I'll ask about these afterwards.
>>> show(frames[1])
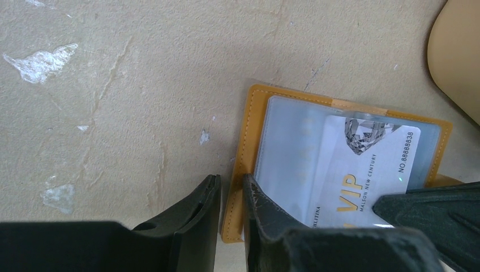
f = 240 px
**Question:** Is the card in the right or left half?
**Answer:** Right.

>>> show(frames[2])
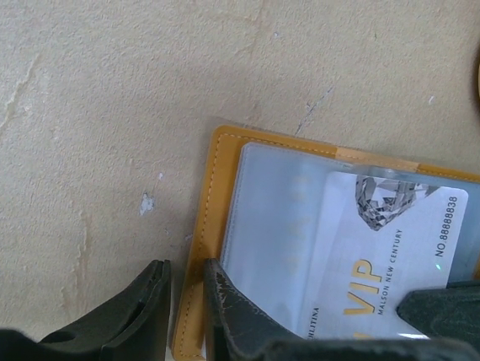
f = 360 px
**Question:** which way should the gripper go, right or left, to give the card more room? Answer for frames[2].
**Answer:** Left.

